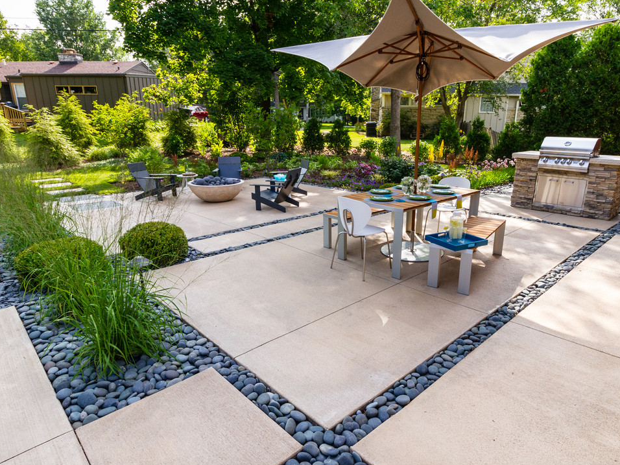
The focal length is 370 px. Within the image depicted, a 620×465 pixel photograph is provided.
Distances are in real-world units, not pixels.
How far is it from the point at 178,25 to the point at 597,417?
11831 mm

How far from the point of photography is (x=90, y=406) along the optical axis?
7.53 feet

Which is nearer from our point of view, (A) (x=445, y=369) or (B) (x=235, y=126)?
(A) (x=445, y=369)

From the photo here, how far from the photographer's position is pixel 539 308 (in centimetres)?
327

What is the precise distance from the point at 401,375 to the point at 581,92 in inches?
456

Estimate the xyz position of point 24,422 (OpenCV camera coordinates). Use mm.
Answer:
(-1581, 1058, 2176)

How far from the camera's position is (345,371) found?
2.51 m

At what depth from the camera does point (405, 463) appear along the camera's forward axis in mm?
1823

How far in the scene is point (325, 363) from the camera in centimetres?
260

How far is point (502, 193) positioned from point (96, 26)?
168 ft

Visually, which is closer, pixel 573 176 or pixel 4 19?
pixel 573 176

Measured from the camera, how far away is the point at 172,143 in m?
12.3

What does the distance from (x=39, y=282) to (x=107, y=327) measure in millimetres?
1894

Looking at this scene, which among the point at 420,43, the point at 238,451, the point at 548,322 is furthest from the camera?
the point at 420,43

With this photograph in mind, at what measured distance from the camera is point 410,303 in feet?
11.2

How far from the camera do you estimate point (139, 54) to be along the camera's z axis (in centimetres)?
1089

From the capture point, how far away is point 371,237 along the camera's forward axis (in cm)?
539

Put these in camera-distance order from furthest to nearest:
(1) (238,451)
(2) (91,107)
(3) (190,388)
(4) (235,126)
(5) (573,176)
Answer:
(2) (91,107), (4) (235,126), (5) (573,176), (3) (190,388), (1) (238,451)

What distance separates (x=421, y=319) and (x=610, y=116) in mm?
10961

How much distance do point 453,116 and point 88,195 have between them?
17.5 meters

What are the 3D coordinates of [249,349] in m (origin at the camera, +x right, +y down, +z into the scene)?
(-0.44, 0.86, 2.80)

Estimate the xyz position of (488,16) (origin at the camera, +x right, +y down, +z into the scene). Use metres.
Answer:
(6.25, -7.54, 12.71)
